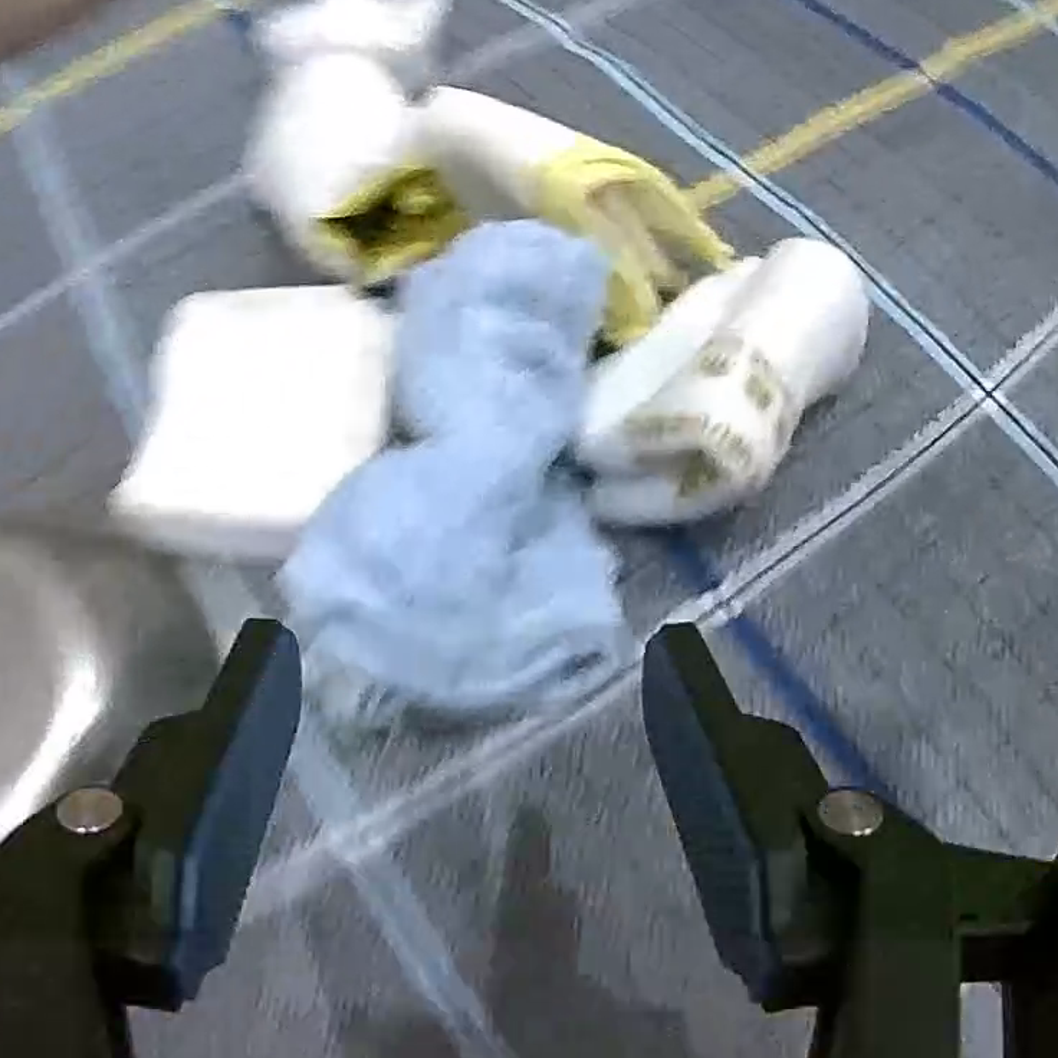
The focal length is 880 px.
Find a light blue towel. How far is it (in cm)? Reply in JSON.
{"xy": [454, 581], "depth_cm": 17.3}
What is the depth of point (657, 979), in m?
0.156
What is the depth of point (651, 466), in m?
0.188
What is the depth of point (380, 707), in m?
0.186
